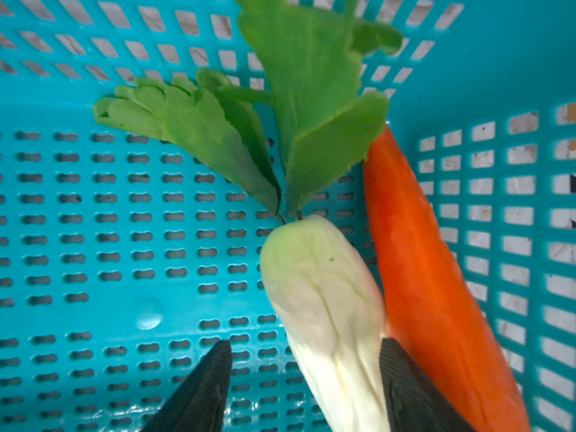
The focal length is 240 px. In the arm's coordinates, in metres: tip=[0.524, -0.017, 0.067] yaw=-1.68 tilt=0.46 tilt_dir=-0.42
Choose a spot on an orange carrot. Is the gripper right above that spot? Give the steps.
Orange carrot: pixel (426, 269)
Where the gripper would land: (301, 340)
Gap right in the picture ≈ 0.050 m
Gap up in the picture ≈ 0.029 m
Picture right, in the arm's axes = (cos(yaw), sin(yaw)) = (cos(-1.68), sin(-1.68)) = (-0.109, -0.994)
Picture up, in the arm's axes = (-sin(yaw), cos(yaw)) = (0.994, -0.109)
Move = gap right × picture right + gap up × picture up = 0.050 × (-0.109, -0.994) + 0.029 × (0.994, -0.109) = (0.023, -0.053) m
New position = tip + move = (0.524, -0.017) + (0.023, -0.053) = (0.547, -0.070) m
Length of the move = √(0.023² + (-0.053)²) = 0.058 m
Lined up (within 0.02 m)? 0.058 ≥ 0.02, so no
